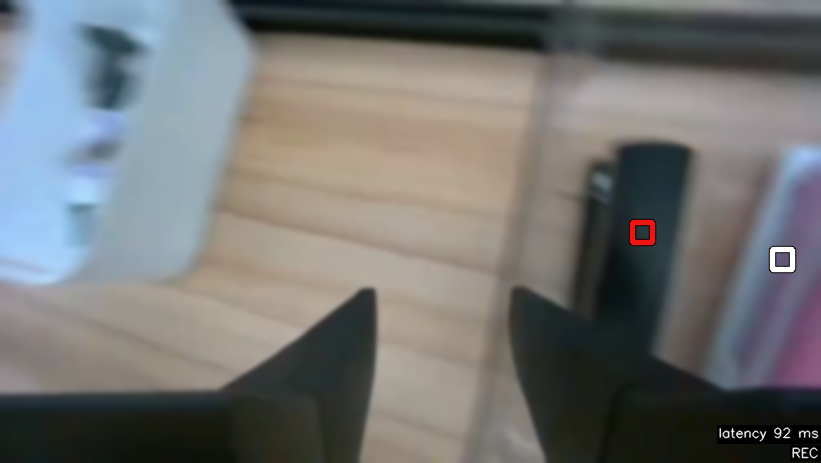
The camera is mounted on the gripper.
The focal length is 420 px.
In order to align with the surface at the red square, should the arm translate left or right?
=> right
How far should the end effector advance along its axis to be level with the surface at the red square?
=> 5.9 cm
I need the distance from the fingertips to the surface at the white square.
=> 15.5 cm
